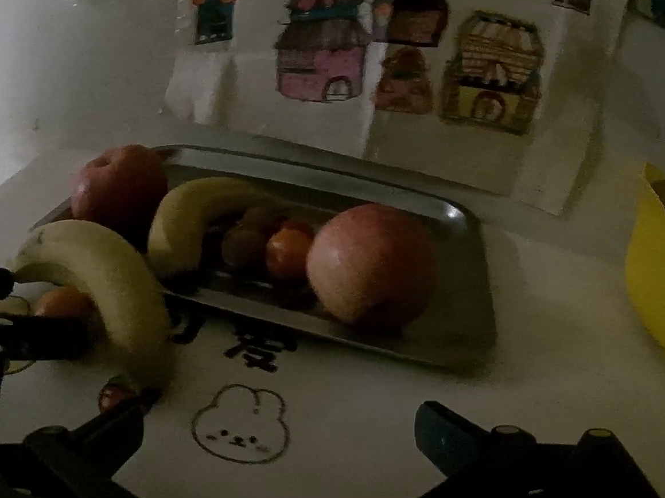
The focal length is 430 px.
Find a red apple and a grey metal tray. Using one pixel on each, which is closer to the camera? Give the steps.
Red apple: at (372, 275), depth: about 18.8 cm
Grey metal tray: at (454, 334), depth: about 21.8 cm
Depths: 18.8 < 21.8
Closer to the camera: red apple
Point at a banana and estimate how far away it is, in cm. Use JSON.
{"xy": [81, 254], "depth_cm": 19.8}
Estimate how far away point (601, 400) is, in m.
0.190
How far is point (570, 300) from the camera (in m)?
0.265
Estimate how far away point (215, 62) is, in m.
0.333
